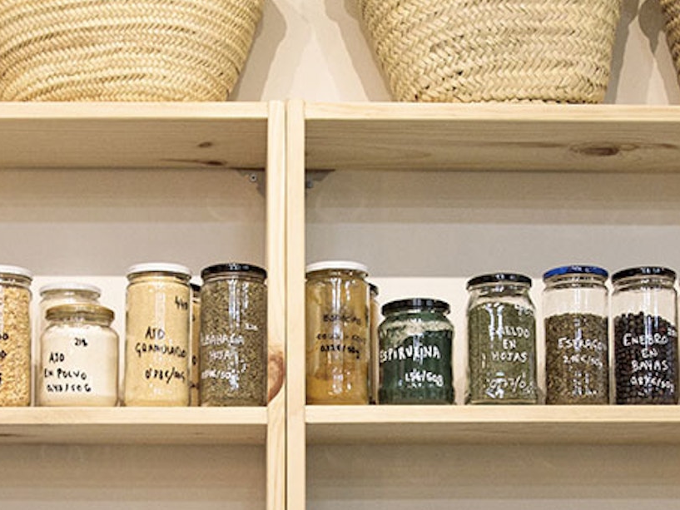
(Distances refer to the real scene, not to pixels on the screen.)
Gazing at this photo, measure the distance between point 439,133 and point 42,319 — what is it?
0.53 metres

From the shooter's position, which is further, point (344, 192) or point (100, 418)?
point (344, 192)

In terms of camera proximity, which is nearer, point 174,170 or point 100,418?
point 100,418

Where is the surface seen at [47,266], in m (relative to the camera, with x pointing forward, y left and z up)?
(2.12, 0.39, -0.02)

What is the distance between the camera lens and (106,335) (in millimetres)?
1873

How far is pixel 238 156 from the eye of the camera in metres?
2.09

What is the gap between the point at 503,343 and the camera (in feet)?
6.21

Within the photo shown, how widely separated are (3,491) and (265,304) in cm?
46

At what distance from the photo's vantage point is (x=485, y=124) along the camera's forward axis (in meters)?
1.93

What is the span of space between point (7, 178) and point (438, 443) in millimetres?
667

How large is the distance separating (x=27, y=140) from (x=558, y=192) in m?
0.71

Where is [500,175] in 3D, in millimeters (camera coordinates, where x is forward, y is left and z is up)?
(2183, -215, 107)

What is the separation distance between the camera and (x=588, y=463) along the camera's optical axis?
2132 mm

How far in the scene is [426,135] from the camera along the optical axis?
1983 mm

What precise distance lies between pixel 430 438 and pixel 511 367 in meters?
0.20

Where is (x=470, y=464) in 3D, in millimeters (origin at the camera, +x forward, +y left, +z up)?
(2124, -169, -272)

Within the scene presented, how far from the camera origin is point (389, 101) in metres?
2.13

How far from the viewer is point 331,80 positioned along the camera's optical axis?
220 centimetres

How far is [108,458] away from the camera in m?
2.10

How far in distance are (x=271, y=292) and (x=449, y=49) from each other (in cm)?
37
